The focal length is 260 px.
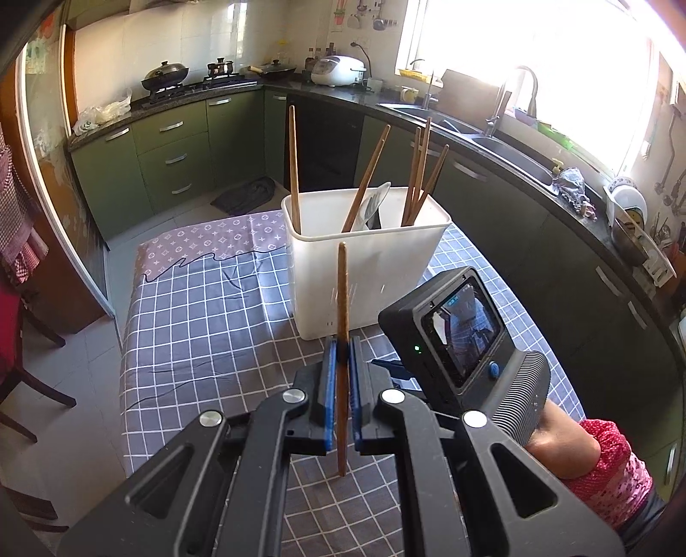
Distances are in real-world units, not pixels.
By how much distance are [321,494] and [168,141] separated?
5.604 feet

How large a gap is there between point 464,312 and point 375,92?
5.278 ft

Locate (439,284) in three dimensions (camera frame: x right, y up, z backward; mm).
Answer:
(65, -2, -165)

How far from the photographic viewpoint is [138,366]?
23.8 cm

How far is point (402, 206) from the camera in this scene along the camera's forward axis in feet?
0.853

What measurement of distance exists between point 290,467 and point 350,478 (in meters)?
0.059

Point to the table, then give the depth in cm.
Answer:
(193, 326), 29.0 cm

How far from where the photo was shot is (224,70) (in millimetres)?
1213

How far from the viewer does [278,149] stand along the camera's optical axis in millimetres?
1549

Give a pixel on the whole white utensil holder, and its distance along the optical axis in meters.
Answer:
[365, 274], 0.231 meters

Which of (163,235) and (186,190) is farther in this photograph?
(186,190)

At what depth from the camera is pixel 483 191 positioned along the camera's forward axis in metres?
0.742

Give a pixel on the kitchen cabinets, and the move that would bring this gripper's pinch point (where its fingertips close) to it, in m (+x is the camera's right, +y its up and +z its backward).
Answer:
(172,159), offset (-1.025, 0.774, -1.104)

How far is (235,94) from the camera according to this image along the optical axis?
121.8cm

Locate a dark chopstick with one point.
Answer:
(342, 309)

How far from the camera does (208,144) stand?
1350 millimetres

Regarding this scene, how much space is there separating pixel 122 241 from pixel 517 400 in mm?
1990

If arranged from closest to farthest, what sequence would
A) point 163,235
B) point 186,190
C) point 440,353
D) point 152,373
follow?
point 440,353 → point 152,373 → point 163,235 → point 186,190

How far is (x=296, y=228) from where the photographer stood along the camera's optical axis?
0.230 meters

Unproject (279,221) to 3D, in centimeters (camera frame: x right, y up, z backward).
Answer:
(-10.6, 10.3, -43.8)

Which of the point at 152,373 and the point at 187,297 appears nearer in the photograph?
the point at 152,373
